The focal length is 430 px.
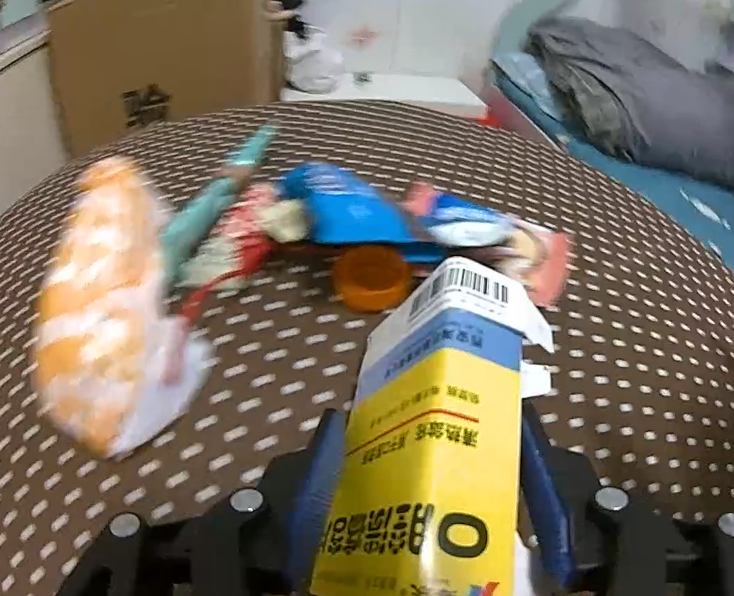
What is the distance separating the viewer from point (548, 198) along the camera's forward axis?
0.256 metres

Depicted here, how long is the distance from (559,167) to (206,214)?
0.252 m

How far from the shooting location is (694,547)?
0.052 metres

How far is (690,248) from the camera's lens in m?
0.236

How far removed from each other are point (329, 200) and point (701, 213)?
1.170 m

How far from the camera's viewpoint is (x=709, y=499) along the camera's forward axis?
4.53 inches

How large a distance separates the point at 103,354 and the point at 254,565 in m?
0.097

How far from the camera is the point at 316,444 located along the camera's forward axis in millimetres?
99

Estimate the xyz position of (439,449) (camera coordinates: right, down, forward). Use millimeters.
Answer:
(14, 31, 83)

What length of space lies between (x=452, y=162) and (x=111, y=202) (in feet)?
0.704

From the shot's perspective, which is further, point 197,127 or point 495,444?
point 197,127

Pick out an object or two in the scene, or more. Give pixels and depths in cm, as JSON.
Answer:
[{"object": "round brown dotted table", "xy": [664, 347], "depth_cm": 17.2}, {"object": "pink packet", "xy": [532, 257], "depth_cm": 18.3}, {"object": "teal wrapper", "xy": [215, 194], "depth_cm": 19.6}, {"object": "orange-white bag", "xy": [97, 305], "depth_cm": 13.1}, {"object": "blue packet", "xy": [347, 208], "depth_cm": 16.1}, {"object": "orange cap", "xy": [371, 277], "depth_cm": 17.6}]

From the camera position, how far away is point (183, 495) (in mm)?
119

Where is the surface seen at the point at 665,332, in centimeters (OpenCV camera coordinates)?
(15.1, 1.7, 17.9)

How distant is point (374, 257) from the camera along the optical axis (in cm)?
17.7

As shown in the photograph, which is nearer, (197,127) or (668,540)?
(668,540)

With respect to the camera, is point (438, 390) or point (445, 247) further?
point (445, 247)

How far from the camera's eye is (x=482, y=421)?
0.090m
